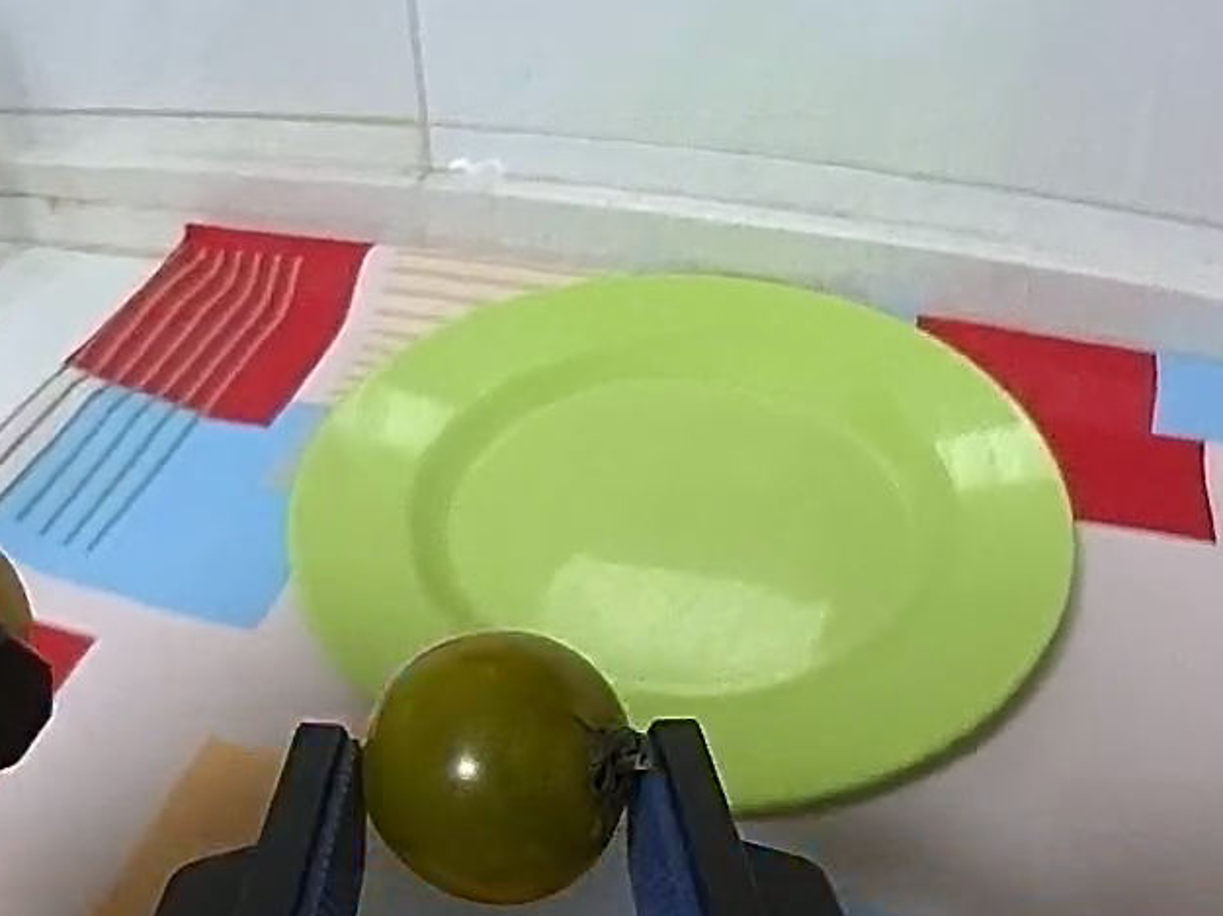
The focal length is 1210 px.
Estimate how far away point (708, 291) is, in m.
0.404
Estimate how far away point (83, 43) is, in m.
0.472
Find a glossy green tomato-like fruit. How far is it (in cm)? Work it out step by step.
Pixel: (493, 760)
Endpoints: (453, 895), (539, 637)
Span in the image = sqrt((539 - 453)**2 + (895 - 637)**2) = 272 px
Physical span ~ 2.7 cm
Distance = focal length * physical span / span in the image = 1210 * 2.7 / 272 = 12.0 cm
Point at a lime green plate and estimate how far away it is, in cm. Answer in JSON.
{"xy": [807, 540], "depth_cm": 32.8}
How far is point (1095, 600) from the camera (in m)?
0.306
